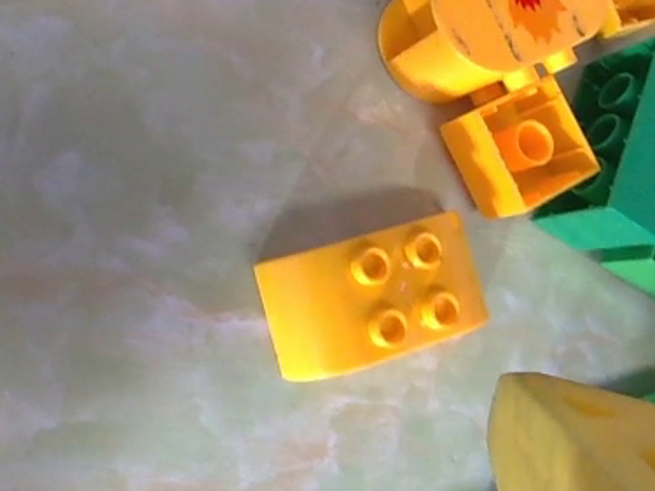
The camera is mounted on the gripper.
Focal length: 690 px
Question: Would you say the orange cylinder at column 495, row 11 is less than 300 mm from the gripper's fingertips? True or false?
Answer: True

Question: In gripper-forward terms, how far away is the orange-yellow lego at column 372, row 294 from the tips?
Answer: Roughly 6.7 cm

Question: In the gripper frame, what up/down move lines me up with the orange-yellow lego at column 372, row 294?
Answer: 4.5 cm down

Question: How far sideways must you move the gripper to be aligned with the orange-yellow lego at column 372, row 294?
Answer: 3.4 cm right

